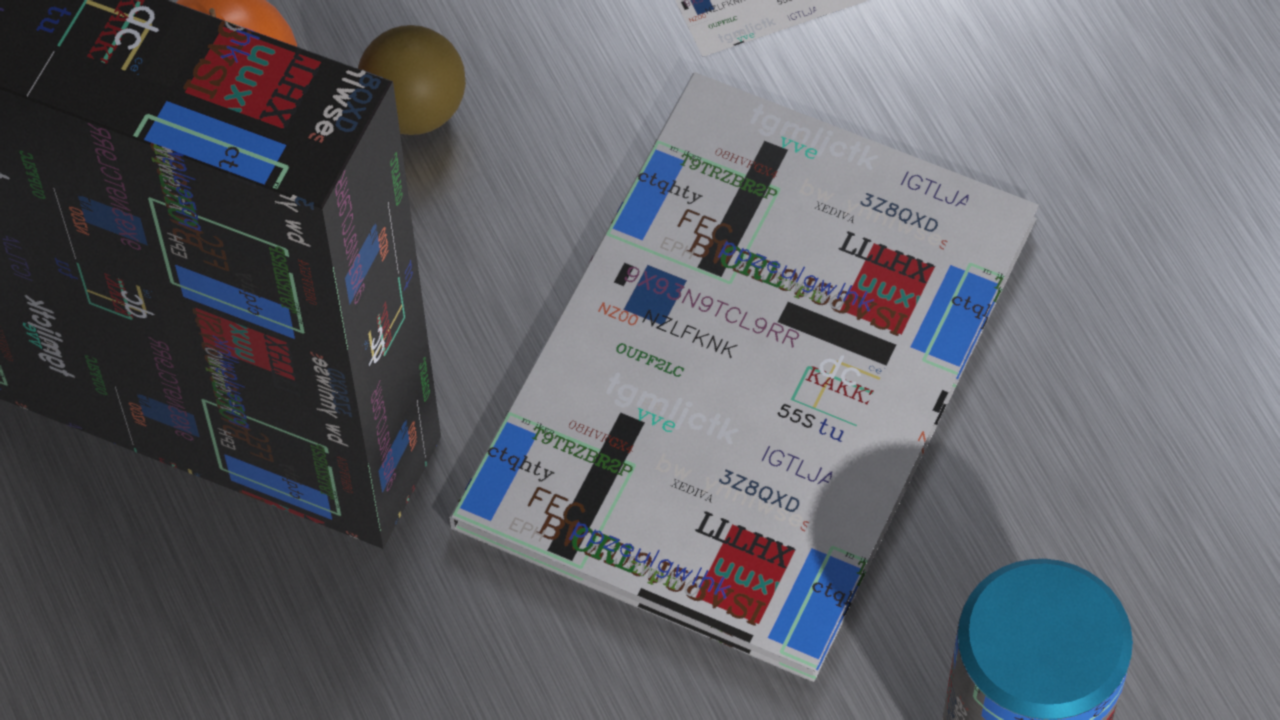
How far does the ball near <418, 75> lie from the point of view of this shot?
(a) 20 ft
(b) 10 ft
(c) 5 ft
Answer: (c) 5 ft
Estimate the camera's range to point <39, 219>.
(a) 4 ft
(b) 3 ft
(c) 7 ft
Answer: (a) 4 ft
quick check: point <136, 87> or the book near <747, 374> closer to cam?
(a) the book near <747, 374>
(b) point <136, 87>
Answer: (b) point <136, 87>
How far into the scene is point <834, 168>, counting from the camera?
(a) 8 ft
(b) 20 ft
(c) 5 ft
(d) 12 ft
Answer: (c) 5 ft
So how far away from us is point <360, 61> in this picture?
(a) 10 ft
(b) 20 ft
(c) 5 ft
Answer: (c) 5 ft
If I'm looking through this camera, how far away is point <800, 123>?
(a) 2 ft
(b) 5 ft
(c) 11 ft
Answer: (b) 5 ft
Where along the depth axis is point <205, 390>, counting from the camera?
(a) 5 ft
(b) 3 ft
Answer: (a) 5 ft
